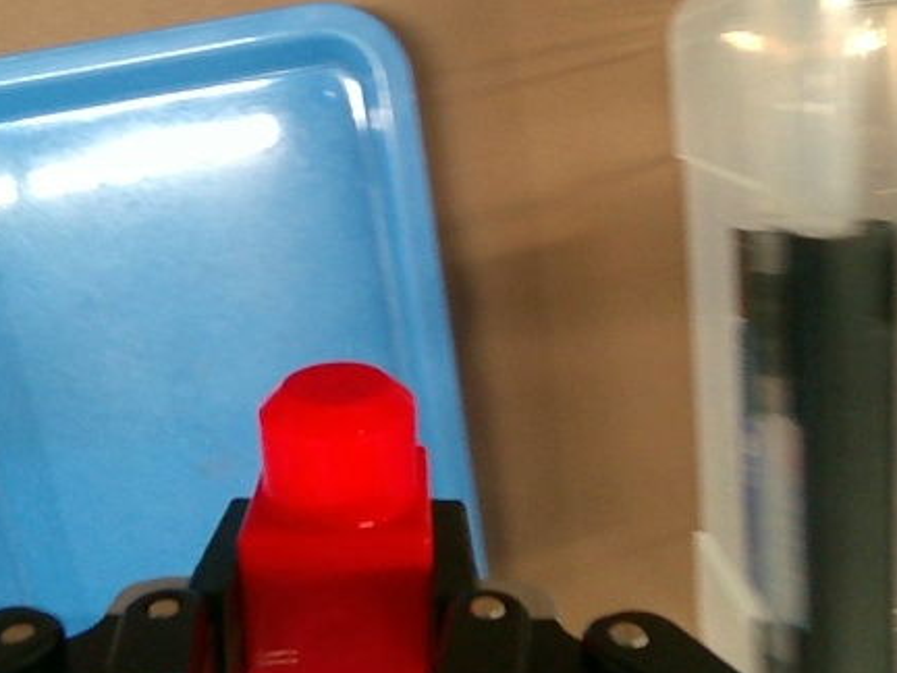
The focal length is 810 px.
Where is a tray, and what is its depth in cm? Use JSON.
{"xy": [98, 306], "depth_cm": 38.8}
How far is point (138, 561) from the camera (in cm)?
41.7
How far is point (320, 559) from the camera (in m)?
0.129
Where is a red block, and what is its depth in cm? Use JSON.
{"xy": [337, 543], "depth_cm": 13.0}
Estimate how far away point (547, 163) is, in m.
0.371
